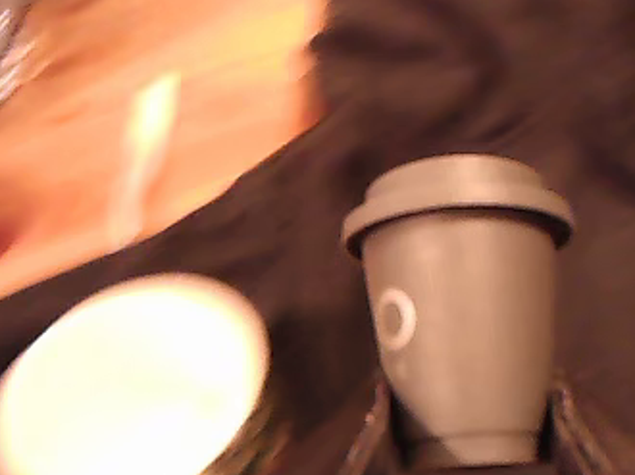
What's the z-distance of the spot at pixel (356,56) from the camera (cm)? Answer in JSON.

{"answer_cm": 44.5}

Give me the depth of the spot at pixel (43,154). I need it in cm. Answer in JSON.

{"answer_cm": 48.7}

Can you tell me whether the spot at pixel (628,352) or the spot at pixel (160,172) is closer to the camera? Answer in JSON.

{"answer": "spot at pixel (628,352)"}

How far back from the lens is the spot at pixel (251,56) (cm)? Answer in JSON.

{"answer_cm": 51.6}

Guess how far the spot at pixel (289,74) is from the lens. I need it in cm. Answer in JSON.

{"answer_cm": 49.9}

